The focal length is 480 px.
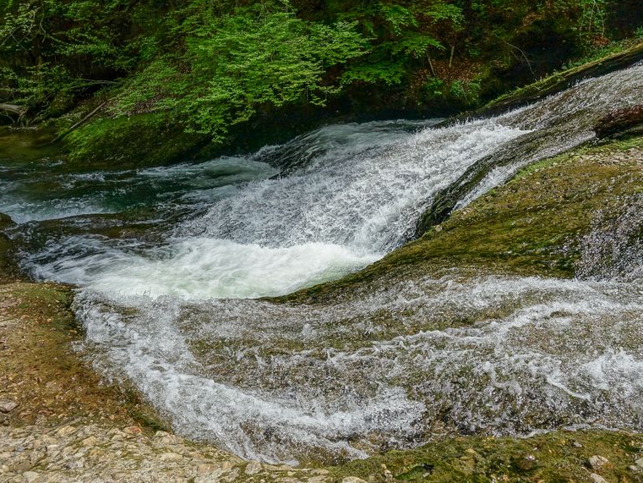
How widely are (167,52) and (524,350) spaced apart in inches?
533

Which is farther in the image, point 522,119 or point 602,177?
point 522,119

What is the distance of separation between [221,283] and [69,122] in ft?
37.9

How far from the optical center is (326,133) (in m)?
11.7

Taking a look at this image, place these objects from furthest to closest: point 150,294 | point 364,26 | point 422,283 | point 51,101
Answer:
point 51,101 > point 364,26 > point 150,294 > point 422,283

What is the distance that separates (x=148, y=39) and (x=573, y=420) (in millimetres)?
14255

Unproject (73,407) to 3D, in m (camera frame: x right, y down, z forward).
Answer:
(-1.71, 1.15, 3.41)

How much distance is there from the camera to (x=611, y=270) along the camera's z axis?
3.86 m

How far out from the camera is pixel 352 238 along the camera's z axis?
7.17 meters

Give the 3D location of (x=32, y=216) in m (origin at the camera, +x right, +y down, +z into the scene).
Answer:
(-5.77, -0.50, 10.00)

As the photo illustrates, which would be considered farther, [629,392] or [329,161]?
[329,161]

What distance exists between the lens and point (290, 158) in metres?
11.3

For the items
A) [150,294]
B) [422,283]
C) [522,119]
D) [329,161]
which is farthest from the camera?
[329,161]

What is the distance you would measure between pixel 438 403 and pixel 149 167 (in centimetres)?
1092

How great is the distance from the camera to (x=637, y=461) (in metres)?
2.22

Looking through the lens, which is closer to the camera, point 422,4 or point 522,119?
point 522,119

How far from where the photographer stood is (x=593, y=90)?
728 centimetres

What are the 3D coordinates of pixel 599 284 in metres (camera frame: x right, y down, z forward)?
(2.26, 0.35, 3.76)

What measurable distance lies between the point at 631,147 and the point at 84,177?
37.3 feet

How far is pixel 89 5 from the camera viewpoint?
1403cm

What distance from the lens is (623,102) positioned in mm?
6569

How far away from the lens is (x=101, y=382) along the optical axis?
371 centimetres

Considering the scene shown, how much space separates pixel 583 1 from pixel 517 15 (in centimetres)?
150
